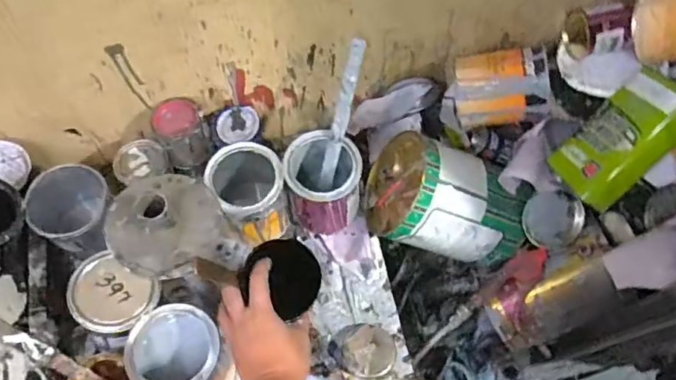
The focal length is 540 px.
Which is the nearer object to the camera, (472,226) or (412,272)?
(472,226)

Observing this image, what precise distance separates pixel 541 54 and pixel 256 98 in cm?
42.4

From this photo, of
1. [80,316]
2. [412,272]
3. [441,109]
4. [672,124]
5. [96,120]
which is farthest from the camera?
[412,272]

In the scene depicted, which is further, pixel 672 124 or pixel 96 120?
pixel 96 120

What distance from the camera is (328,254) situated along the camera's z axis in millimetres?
831

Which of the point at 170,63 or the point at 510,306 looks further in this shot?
the point at 510,306

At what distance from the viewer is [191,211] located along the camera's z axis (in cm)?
54.3

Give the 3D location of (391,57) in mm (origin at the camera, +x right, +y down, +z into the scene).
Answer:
(81, -201, 835)

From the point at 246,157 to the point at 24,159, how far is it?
1.055 feet

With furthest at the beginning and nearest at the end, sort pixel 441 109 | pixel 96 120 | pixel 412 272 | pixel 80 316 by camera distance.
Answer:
pixel 412 272 > pixel 441 109 > pixel 96 120 > pixel 80 316

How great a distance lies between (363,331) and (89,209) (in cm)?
43.3

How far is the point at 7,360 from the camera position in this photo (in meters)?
0.671

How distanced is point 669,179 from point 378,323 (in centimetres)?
46.2

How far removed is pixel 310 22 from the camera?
2.403 feet

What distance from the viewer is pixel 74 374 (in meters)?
0.653

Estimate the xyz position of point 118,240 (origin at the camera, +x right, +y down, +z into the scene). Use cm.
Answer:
(-21.7, 5.0, 52.8)

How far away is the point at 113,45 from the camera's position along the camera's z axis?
689mm

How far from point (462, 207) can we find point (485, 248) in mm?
102

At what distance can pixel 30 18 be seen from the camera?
0.617m

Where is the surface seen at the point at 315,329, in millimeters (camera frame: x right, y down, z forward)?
(-33, 203, 772)

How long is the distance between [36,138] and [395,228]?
549 mm

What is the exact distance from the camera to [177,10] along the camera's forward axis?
0.666 meters

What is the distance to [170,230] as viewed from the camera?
52.0 cm
